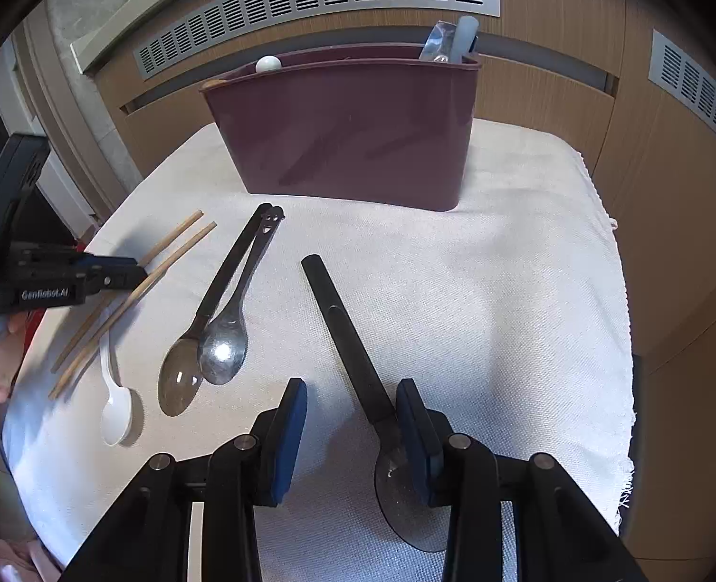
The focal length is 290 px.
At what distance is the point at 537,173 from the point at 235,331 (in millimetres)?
263

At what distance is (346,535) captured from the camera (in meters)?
0.088

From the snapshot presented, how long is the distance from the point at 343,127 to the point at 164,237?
0.595 ft

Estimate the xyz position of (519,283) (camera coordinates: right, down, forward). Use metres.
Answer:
(0.091, -0.005, 0.146)

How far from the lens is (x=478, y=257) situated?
16.1 centimetres

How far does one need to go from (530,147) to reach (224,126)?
282 mm

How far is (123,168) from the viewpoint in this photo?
1.673ft

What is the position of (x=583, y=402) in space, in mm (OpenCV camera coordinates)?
(110, 51, 102)

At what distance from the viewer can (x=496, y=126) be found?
0.273m

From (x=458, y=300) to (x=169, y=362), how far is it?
16.8 cm

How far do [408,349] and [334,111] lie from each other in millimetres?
140

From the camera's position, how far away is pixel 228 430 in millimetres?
120

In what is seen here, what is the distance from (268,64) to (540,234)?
0.784 feet

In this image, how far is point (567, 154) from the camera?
0.231m

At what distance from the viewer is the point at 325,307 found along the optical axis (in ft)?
0.496

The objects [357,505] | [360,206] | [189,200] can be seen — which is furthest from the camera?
[189,200]

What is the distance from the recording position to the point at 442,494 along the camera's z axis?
0.059 meters

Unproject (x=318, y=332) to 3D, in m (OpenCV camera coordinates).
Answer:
(-0.020, 0.021, 0.146)

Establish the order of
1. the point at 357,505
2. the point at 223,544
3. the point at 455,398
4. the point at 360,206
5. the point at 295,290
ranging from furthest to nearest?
1. the point at 360,206
2. the point at 295,290
3. the point at 455,398
4. the point at 357,505
5. the point at 223,544

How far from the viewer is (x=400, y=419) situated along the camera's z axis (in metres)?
0.104

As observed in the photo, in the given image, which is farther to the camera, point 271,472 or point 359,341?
point 359,341

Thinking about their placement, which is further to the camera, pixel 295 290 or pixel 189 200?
pixel 189 200

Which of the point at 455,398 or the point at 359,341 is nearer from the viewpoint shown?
the point at 455,398
